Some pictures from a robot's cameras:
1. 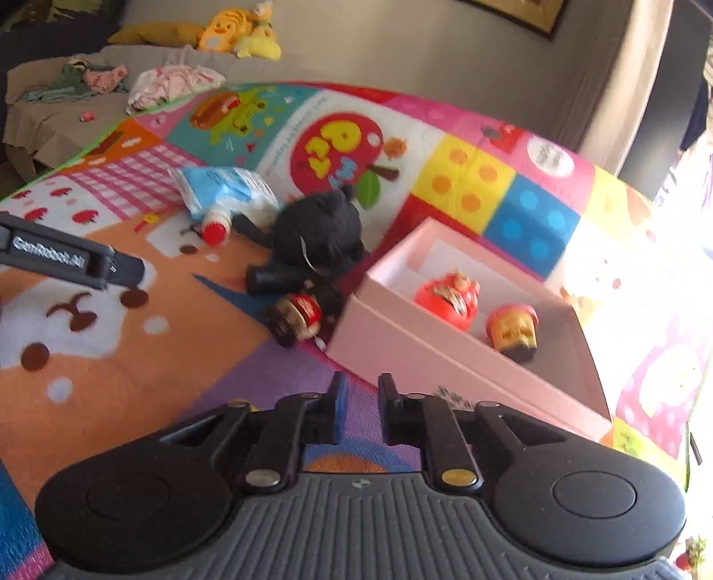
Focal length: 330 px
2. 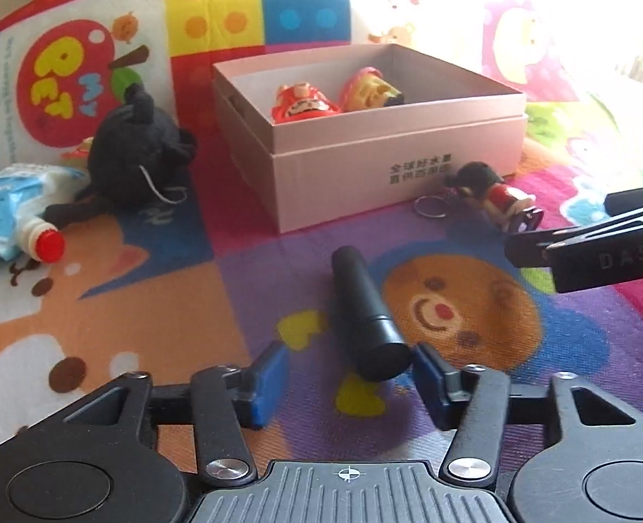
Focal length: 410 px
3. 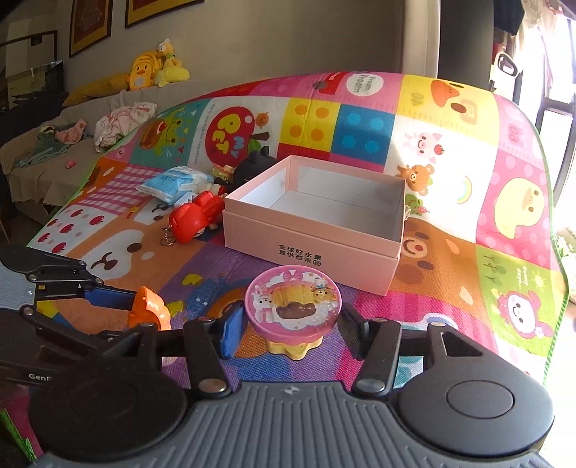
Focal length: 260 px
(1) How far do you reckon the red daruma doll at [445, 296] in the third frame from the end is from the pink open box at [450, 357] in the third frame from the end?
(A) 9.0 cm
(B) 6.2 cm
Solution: A
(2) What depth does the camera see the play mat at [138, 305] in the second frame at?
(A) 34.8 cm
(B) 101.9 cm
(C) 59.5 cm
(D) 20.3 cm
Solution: D
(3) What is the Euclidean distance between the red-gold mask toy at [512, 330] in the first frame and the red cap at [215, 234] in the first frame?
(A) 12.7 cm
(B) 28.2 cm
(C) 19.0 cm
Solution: B
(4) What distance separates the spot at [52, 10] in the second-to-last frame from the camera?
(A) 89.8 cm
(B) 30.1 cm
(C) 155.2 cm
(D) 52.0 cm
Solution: B
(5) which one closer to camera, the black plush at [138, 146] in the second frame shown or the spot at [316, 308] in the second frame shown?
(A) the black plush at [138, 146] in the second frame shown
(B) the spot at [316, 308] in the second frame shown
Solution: B
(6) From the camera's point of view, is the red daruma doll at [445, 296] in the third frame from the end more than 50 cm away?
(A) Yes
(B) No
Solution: B
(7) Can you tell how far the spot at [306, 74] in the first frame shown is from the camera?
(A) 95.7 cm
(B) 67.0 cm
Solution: A
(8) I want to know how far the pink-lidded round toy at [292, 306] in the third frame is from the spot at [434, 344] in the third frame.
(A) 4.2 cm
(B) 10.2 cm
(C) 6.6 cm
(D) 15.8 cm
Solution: C
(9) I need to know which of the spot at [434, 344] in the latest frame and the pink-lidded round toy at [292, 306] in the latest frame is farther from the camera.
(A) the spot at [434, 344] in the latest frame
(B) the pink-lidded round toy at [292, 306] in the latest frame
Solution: B
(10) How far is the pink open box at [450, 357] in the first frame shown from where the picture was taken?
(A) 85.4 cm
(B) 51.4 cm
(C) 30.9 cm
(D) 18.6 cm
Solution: D
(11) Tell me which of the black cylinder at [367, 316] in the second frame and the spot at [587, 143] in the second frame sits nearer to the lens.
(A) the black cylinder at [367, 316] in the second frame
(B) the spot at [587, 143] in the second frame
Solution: A
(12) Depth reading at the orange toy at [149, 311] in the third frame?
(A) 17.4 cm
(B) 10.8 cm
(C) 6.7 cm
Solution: A
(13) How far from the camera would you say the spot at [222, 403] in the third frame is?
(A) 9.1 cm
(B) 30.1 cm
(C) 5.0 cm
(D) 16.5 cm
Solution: C
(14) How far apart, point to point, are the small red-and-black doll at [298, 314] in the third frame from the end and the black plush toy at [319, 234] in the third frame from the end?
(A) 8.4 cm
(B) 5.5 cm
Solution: A
